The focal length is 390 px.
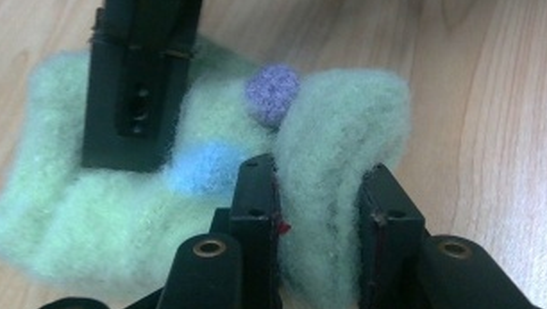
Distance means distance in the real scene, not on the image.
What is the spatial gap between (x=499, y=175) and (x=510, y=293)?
0.072 metres

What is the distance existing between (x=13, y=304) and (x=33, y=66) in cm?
13.2

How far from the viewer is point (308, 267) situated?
0.082 m

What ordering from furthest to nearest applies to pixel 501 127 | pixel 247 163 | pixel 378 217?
pixel 501 127 > pixel 247 163 > pixel 378 217

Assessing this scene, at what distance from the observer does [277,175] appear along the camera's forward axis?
0.295ft

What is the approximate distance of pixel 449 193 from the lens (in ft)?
0.397

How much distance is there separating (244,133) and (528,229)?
0.283 feet

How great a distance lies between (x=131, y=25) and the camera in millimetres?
88

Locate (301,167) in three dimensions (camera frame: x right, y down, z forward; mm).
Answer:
(6, 3, 85)

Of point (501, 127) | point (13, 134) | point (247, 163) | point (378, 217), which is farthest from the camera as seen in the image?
point (13, 134)

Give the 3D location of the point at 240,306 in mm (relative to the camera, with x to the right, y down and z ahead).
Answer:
(-5, 22, 56)

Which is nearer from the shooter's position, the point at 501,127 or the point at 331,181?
the point at 331,181

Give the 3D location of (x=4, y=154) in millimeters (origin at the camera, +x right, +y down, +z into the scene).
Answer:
(-131, 0, 187)

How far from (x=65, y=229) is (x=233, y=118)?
4.8 centimetres

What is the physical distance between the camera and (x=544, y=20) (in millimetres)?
143

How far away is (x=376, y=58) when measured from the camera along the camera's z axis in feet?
0.508

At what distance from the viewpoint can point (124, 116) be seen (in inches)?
3.45

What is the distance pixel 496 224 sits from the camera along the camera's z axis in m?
0.113

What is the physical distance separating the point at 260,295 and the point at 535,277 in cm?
8.0

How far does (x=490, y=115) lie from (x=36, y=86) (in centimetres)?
13.5

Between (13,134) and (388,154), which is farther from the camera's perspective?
(13,134)

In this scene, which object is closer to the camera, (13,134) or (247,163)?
(247,163)

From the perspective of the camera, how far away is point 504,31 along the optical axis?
0.145m
